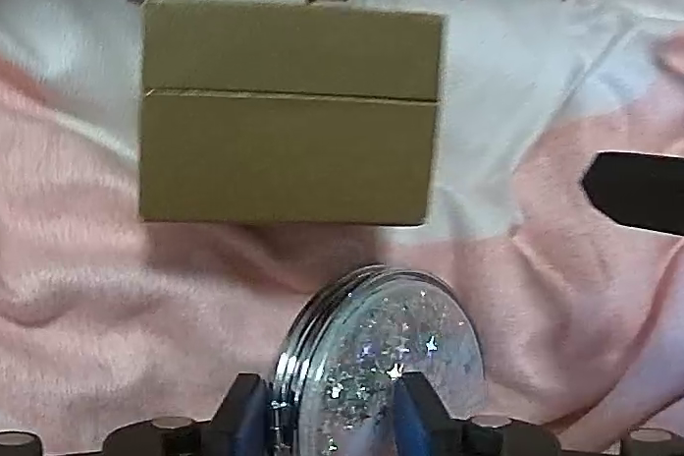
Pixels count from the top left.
Question: what is distance between the box seen at (275, 113) and the round glitter compact seen at (379, 326)
Measure in mm. Roughly is fine.
Answer: About 54 millimetres, straight-line.

Question: the box seen at (275, 113), width
Measure in mm. Roughly is fine.
Answer: About 69 millimetres.

Question: I'd like the distance from the camera to the round glitter compact seen at (379, 326). Measure in mm. Roughly is fine.
Answer: Approximately 144 millimetres.

Question: How far from the camera would you say the box seen at (275, 113) is? Measure in mm. Roughly is fine.
Answer: 163 millimetres from the camera.

